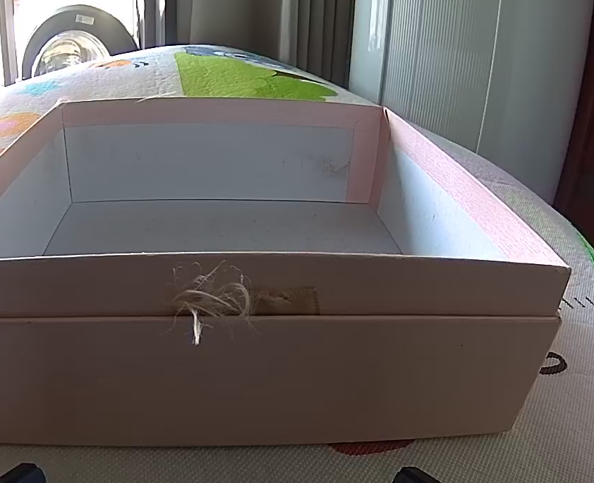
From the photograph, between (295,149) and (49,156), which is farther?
(295,149)

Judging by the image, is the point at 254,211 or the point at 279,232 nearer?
the point at 279,232

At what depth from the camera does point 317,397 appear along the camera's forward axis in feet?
0.47

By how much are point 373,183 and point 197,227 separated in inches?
5.01

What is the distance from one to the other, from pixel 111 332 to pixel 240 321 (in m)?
0.03

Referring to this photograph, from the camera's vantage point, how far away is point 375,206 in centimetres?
32.5

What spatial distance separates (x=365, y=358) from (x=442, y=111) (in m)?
0.56

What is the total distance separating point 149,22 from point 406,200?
41.39 inches

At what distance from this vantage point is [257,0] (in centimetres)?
81.6

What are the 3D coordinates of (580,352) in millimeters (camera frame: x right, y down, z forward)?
(142, 47, 230)

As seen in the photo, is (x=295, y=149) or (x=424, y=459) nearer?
(x=424, y=459)

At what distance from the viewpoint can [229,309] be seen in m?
0.12

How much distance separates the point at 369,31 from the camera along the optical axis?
68.2cm

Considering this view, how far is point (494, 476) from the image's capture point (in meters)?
0.16

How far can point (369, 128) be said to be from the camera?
0.32 m

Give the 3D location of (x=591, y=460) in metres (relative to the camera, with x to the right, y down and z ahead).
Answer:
(0.118, 0.077, 0.169)

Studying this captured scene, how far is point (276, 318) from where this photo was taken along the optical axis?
12.3cm

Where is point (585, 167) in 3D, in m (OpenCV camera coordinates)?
(0.482, -0.143, 0.781)

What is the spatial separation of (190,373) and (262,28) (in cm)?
80.1

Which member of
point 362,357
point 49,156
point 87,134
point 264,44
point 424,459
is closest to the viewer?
point 362,357

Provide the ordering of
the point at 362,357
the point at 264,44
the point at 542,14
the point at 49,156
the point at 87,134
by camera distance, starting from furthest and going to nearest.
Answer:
the point at 264,44 > the point at 542,14 > the point at 87,134 > the point at 49,156 > the point at 362,357

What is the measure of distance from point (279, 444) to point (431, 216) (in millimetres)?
114

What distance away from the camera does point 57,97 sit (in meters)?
0.48
